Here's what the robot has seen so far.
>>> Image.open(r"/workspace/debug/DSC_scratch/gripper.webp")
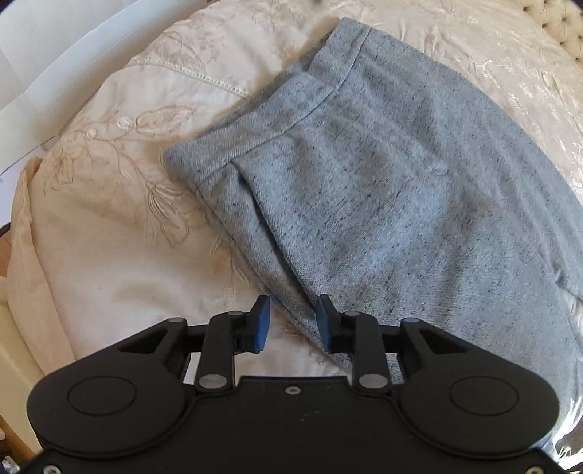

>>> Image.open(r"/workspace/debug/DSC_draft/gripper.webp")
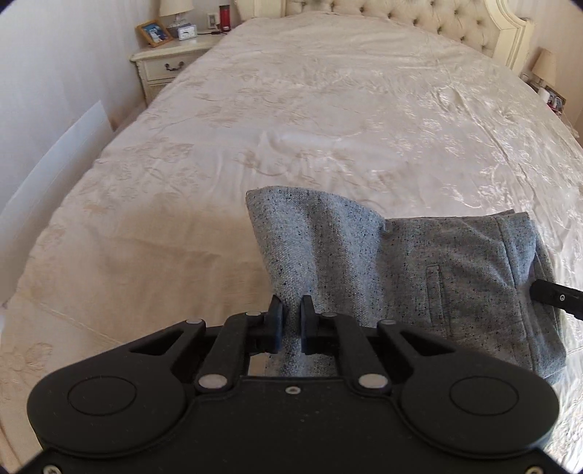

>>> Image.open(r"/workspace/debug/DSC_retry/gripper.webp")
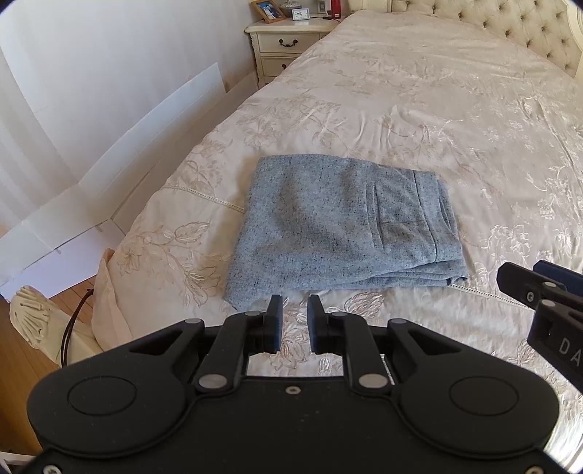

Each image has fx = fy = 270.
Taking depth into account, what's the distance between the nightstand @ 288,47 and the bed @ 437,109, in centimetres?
116 cm
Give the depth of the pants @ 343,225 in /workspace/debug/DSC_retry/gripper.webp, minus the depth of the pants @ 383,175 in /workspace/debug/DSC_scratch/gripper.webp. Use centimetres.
11 cm
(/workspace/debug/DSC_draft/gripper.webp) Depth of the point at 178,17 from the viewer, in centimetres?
107 cm
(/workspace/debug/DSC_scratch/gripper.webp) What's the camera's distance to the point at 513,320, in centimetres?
19 cm
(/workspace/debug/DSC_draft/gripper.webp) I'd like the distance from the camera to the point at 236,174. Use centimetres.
38 cm
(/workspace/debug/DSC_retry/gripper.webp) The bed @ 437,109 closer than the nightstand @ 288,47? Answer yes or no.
Yes
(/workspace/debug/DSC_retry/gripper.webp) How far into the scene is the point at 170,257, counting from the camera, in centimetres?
35 cm
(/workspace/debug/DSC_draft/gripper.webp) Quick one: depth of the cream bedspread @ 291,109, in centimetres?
50 cm
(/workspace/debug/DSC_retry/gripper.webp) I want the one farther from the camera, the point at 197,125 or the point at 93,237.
The point at 197,125
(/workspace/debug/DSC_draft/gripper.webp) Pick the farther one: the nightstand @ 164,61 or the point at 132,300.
The nightstand @ 164,61
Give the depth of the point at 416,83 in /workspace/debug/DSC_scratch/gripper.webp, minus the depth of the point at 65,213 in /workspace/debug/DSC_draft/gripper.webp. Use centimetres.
-7 cm
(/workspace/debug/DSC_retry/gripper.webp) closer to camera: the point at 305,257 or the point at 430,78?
The point at 305,257
